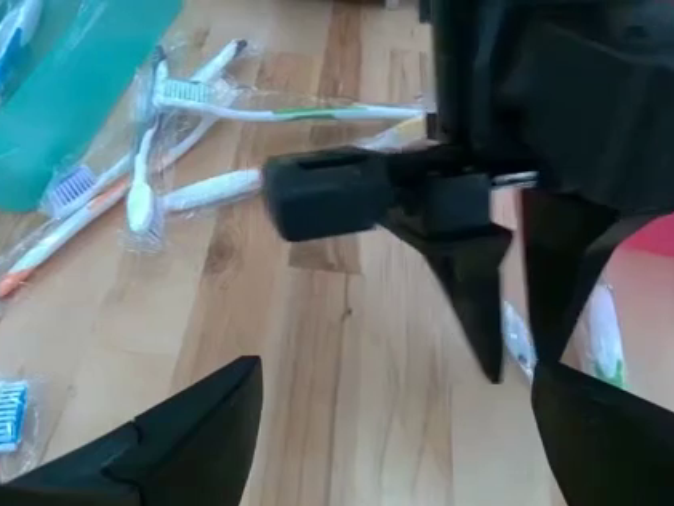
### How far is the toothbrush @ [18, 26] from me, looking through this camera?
34.4 centimetres, roughly.

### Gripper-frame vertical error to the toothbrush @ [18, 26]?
Go 10.0 centimetres up.

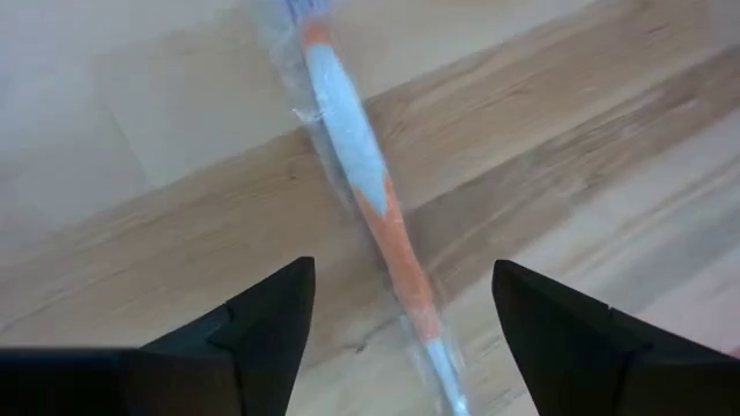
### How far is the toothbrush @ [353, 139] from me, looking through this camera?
13.4 centimetres, roughly.

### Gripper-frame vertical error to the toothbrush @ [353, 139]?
Go 3.2 centimetres up.

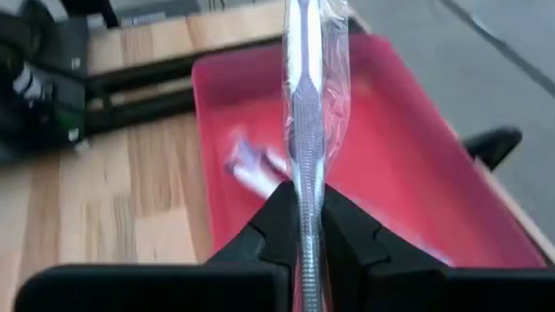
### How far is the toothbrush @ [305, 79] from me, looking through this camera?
11.7 centimetres, roughly.

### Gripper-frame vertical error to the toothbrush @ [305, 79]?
Go 3.4 centimetres up.

